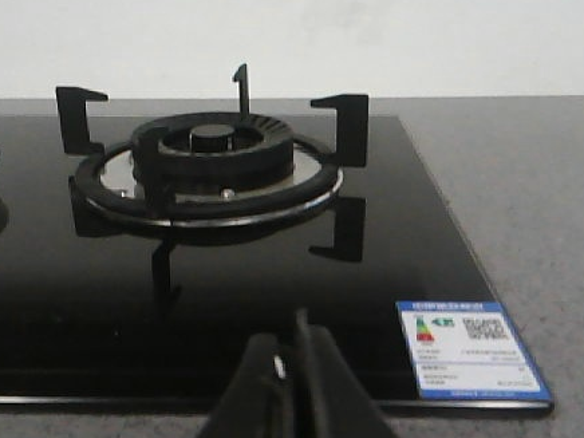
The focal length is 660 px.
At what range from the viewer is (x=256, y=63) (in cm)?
69.2

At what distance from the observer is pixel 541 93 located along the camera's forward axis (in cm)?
70.7

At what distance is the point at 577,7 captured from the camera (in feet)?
2.204

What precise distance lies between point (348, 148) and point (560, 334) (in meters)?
0.184

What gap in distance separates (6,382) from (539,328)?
22.1 centimetres

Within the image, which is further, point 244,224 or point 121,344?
point 244,224

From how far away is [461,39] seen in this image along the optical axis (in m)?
0.684

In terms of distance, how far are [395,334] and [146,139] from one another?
22.6 cm

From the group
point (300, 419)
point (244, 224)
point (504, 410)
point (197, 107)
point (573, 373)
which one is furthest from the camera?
point (197, 107)

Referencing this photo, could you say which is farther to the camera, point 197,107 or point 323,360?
point 197,107

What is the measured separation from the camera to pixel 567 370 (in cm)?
26.8

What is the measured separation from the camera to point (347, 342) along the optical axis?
27.2cm

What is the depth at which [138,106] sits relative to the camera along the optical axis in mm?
672

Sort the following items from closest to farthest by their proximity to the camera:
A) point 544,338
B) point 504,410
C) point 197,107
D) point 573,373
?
point 504,410
point 573,373
point 544,338
point 197,107

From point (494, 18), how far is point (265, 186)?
39.3cm

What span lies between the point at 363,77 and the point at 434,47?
7.8 cm

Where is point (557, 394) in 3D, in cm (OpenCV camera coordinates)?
(10.0, 6.6, 25.4)

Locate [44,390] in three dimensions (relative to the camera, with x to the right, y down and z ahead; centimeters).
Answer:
(-9.1, 6.3, 24.6)

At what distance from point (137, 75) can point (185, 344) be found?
0.488 m

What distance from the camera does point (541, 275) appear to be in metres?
0.341

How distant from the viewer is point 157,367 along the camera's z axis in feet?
0.842

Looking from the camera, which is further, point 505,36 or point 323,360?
point 505,36

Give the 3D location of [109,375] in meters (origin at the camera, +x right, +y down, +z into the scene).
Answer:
(-0.070, 0.060, 0.252)
